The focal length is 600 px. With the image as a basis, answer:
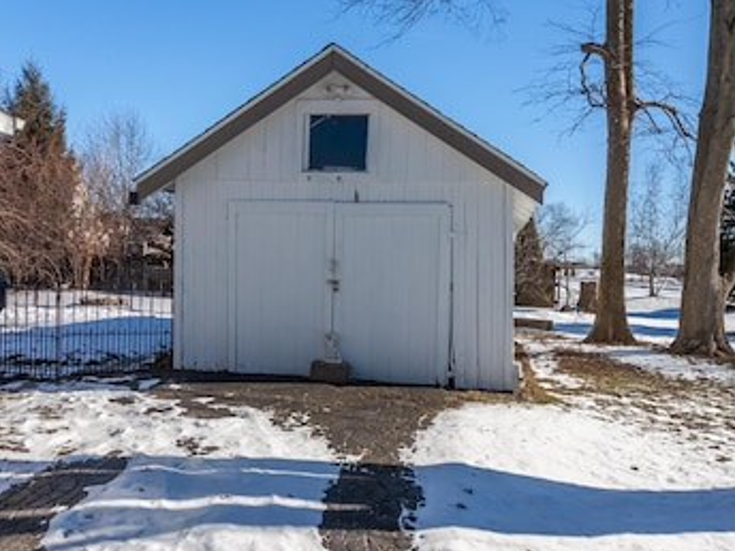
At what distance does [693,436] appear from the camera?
5837 mm

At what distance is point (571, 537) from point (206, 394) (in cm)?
415

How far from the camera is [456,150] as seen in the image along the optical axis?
7.05 metres

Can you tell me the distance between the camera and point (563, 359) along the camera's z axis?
10.4 metres

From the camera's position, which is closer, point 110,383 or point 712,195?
point 110,383

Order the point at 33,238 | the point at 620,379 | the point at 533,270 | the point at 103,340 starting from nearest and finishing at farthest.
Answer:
the point at 620,379 < the point at 103,340 < the point at 33,238 < the point at 533,270

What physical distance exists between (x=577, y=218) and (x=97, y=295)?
2701 cm

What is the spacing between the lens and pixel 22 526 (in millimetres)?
3382

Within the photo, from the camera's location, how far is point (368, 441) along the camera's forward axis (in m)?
5.18

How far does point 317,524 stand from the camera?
141 inches

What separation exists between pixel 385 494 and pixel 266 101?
16.2 feet

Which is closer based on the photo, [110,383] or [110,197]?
[110,383]

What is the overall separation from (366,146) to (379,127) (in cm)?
28

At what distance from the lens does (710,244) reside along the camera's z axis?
11.3m

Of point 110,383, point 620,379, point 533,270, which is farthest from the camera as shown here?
point 533,270

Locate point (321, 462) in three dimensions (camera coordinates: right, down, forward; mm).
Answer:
(-357, 1399, 4598)

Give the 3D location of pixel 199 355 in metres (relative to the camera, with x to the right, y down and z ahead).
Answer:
(-2.17, 1.01, 7.69)

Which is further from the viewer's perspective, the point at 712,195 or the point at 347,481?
the point at 712,195

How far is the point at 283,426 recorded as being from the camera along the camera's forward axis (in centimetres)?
544

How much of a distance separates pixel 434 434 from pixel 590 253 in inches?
1507

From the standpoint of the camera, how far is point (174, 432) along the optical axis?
510 cm

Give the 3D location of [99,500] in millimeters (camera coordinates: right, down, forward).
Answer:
(-1669, 1389, 3728)

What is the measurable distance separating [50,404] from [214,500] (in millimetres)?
3056
